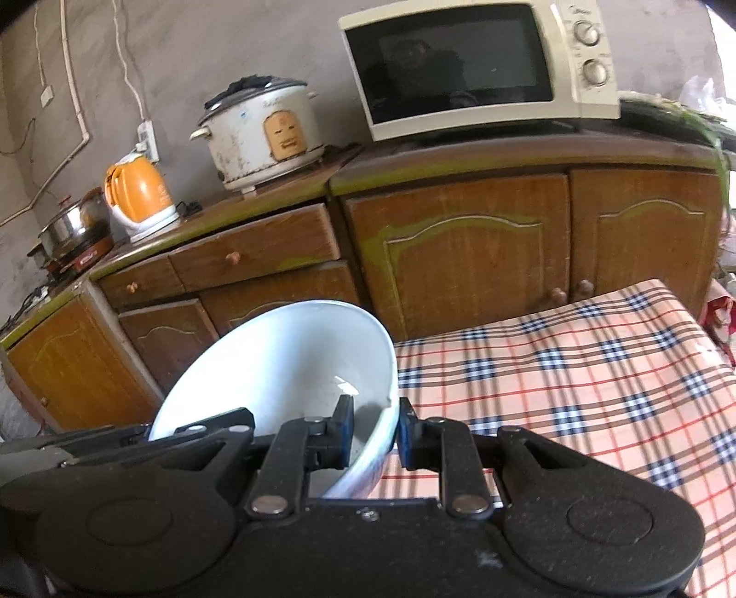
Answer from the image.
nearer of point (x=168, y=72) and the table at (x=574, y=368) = table at (x=574, y=368)
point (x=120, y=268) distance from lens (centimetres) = 69.9
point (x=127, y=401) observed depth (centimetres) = 90.0
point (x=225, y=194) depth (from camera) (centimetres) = 86.2
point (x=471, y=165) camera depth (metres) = 0.457
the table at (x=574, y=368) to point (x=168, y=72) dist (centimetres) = 138.8
